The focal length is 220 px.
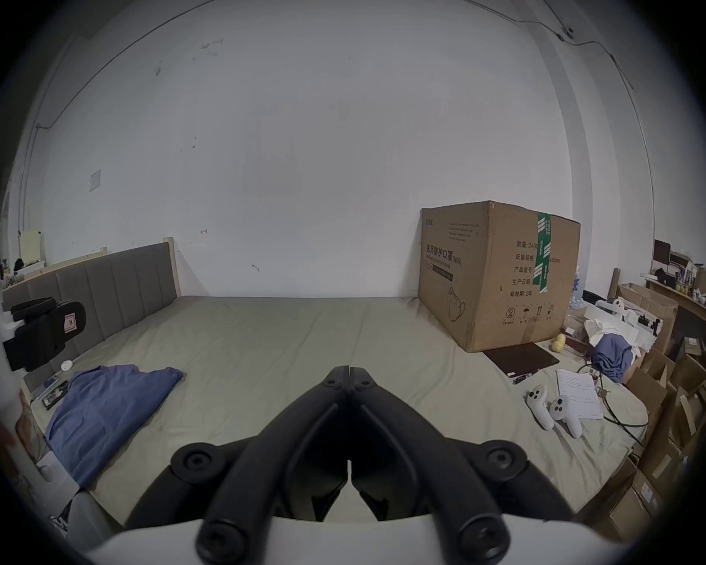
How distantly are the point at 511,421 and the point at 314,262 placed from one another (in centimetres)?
108.3

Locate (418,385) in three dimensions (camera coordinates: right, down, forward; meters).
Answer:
(0.170, 0.267, 0.520)

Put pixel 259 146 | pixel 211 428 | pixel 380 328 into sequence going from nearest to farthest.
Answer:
pixel 211 428, pixel 380 328, pixel 259 146

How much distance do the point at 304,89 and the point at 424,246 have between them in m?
1.116

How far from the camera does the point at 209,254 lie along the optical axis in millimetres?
1120

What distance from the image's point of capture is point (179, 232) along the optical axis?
3.500ft

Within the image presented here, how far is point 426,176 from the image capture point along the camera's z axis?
1.057 metres

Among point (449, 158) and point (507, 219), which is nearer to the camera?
point (507, 219)

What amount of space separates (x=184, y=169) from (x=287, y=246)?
2.804 ft

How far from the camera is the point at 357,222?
112.1 cm

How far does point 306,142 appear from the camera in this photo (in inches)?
38.87

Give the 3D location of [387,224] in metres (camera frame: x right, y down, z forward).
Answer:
(0.182, -0.307, 1.131)

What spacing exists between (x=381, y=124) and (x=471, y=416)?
50.65 inches

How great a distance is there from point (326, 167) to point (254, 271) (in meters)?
0.692

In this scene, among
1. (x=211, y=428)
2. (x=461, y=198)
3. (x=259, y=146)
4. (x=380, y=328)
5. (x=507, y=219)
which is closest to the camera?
(x=211, y=428)

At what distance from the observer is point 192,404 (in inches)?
15.08

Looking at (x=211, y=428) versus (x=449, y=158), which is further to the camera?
(x=449, y=158)

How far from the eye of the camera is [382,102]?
93.0 centimetres

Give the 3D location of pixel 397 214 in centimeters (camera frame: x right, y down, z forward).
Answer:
(23.8, -35.9, 111.8)

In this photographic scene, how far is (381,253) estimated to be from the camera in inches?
46.09

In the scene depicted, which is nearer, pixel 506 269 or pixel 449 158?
pixel 506 269

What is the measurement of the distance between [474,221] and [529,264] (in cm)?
24.4

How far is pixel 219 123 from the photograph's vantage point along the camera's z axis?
0.905m
